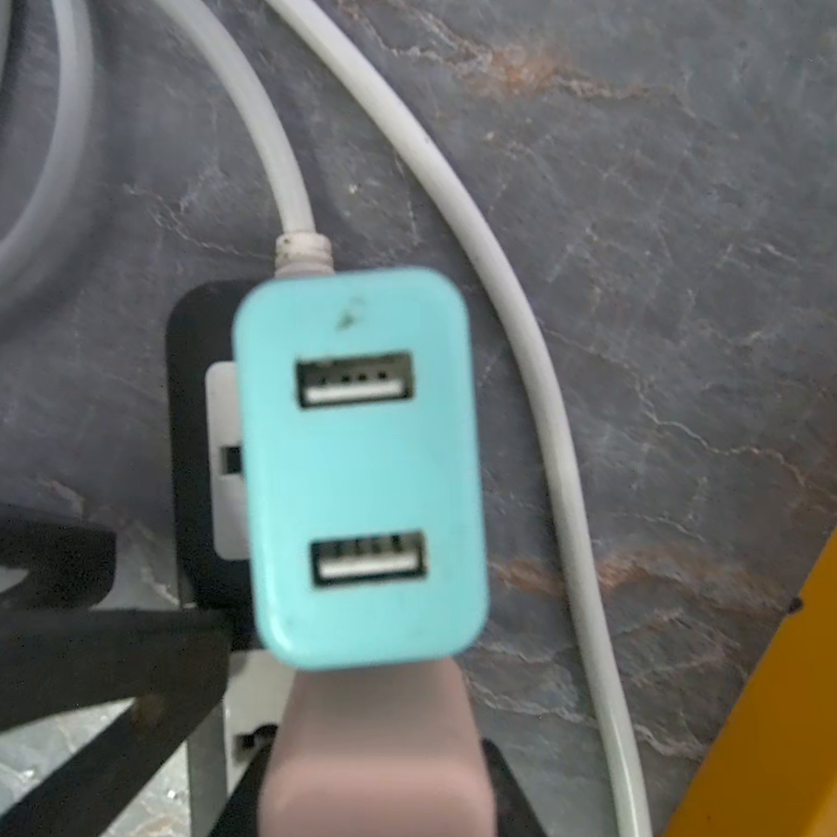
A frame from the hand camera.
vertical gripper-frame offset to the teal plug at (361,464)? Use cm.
Move 6 cm up.

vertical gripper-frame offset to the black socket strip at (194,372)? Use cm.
Move 5 cm up.

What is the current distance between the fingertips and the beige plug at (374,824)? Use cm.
It measures 3 cm.

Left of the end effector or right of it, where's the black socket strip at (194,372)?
Hmm, left.

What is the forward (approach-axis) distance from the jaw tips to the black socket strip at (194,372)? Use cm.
I'd say 4 cm.

